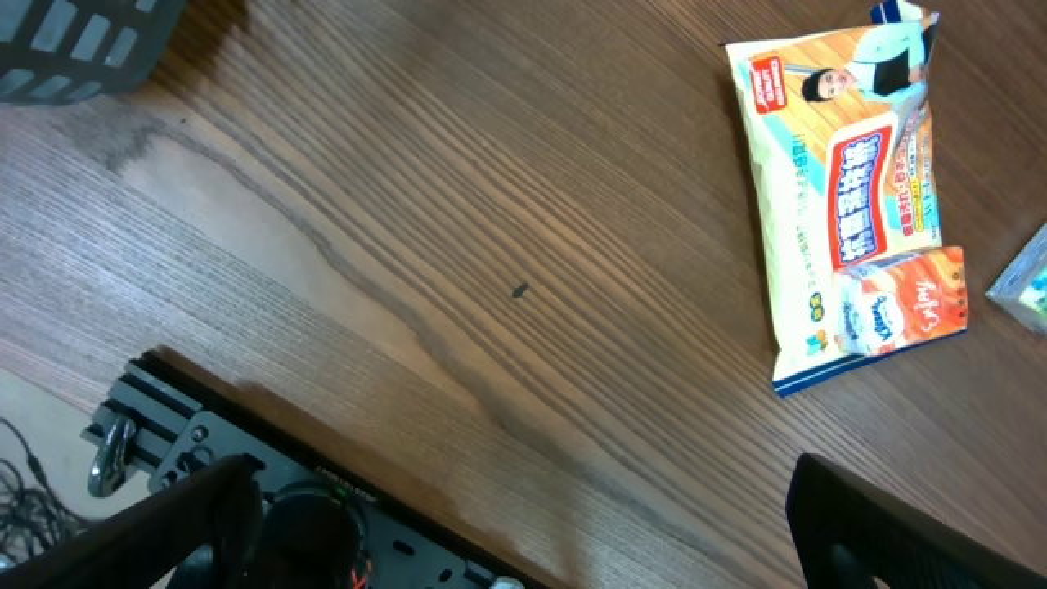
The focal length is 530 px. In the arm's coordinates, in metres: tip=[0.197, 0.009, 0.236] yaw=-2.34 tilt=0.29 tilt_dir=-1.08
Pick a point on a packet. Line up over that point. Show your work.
Packet: at (830, 87)
Going straight down, the gripper lands at: (488, 277)
Offset right in the image: about 0.185 m
Offset up in the image: about 0.112 m
Image right, in the arm's axes = (cos(yaw), sin(yaw)) = (cos(-2.34), sin(-2.34)) = (-0.696, -0.718)
Image up, in the arm's axes = (-sin(yaw), cos(yaw)) = (0.718, -0.696)
Move = offset right * image right + offset up * image up = 0.185 * (-0.696, -0.718) + 0.112 * (0.718, -0.696) = (-0.048, -0.211) m
New position = tip + move = (0.197, 0.009) + (-0.048, -0.211) = (0.149, -0.202) m
Length of the move = sqrt((-0.048)^2 + (-0.211)^2) = 0.216 m
Lined up before the move (within 0.02 m)? 0.216 >= 0.02, so no
